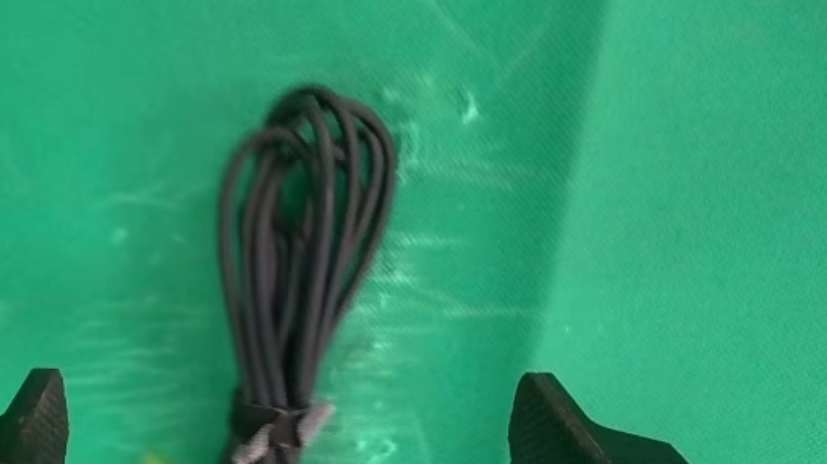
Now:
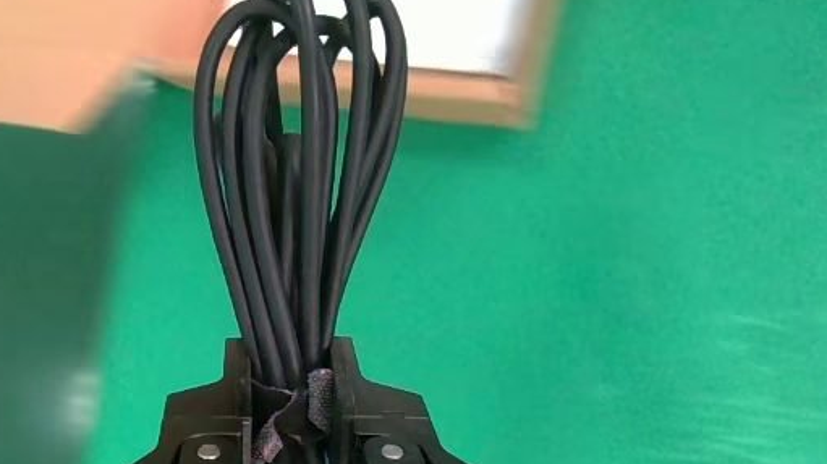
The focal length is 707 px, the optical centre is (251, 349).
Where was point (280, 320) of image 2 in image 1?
moved
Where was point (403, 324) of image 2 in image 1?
out of view
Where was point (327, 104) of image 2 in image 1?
moved
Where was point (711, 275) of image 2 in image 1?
[56, 178]
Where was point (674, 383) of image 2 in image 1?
[39, 323]
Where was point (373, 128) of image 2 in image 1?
moved
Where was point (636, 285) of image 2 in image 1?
out of view
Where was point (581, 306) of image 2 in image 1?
out of view
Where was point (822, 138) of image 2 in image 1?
out of view
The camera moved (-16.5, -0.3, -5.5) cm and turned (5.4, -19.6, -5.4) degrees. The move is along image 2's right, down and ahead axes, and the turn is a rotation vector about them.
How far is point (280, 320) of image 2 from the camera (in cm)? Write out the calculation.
Match in image 1: it moved, so can't triangulate
Depth ≈ 14.8 cm
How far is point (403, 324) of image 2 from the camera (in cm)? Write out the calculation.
Match in image 1: out of view, so can't triangulate
Depth ≈ 34.2 cm
